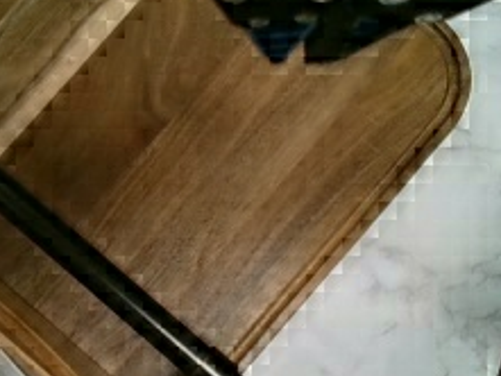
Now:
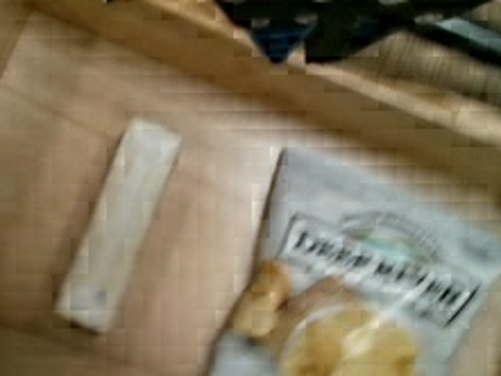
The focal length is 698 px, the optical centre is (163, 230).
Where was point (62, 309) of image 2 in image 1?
out of view
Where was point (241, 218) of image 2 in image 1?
out of view
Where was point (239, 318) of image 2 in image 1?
out of view
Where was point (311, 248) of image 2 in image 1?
out of view
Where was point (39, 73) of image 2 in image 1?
out of view
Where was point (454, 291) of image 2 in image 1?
out of view
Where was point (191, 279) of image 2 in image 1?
out of view
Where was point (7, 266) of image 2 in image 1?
out of view
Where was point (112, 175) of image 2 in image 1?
out of view
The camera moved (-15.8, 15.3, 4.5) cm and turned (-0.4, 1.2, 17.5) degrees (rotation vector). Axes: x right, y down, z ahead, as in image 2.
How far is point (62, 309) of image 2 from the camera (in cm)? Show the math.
In image 1: out of view, so can't triangulate
Depth by eye: about 37.5 cm
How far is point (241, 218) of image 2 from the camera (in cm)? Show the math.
In image 1: out of view, so can't triangulate
Depth by eye: about 40.8 cm
